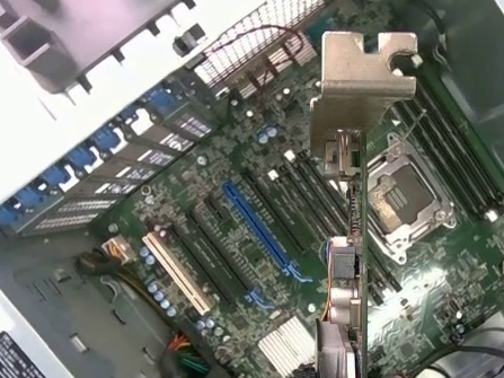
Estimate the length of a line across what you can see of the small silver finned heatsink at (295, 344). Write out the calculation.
Actual span ~ 4.5 cm
Opposite edges: (270, 362), (310, 335)
Span in pixels = sqrt((310 - 270)**2 + (362 - 335)**2) = 48 px
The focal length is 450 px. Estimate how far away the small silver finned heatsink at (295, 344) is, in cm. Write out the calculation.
Distance = focal length * actual span / span in pixels = 450 * 4.5 / 48 = 42.2 cm
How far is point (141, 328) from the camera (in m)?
0.368
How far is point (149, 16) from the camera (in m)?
0.392
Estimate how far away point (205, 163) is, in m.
0.392
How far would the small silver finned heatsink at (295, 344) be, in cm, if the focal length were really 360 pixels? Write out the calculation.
Distance = focal length * actual span / span in pixels = 360 * 4.5 / 48 = 33.8 cm
